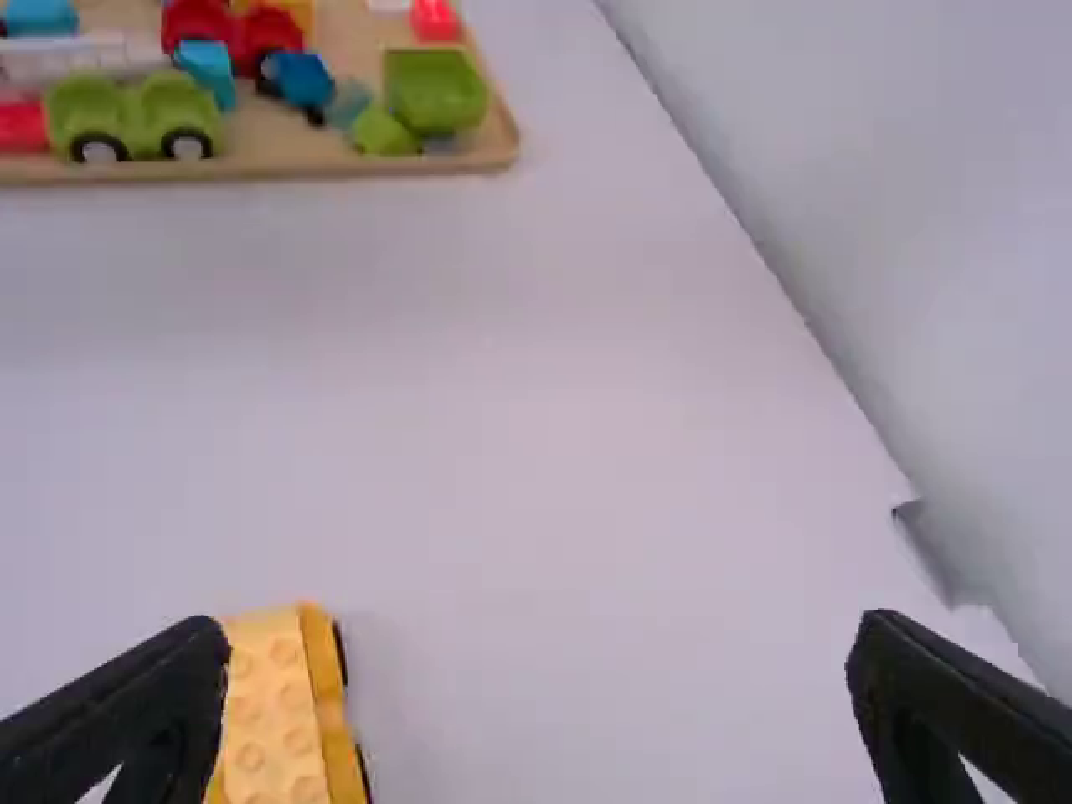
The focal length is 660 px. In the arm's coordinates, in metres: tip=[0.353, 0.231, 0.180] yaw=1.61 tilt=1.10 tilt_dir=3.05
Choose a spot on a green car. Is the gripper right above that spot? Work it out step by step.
Green car: pixel (103, 121)
Spot straight below the gripper: (413, 799)
Error right in the image ~ -0.224 m
Error up in the image ~ 0.338 m
Image right, in the arm's axes = (cos(yaw), sin(yaw)) = (cos(1.61), sin(1.61)) = (-0.039, 0.999)
Image up, in the arm's axes = (-sin(yaw), cos(yaw)) = (-0.999, -0.039)
Move = error right * image right + error up * image up = -0.224 * (-0.039, 0.999) + 0.338 * (-0.999, -0.039) = (-0.329, -0.237) m
New position = tip + move = (0.353, 0.231) + (-0.329, -0.237) = (0.024, -0.006) m
Distance to move = sqrt((-0.329)**2 + (-0.237)**2) = 0.405 m
Lined up (within 0.02 m)? 0.405 >= 0.02, so no
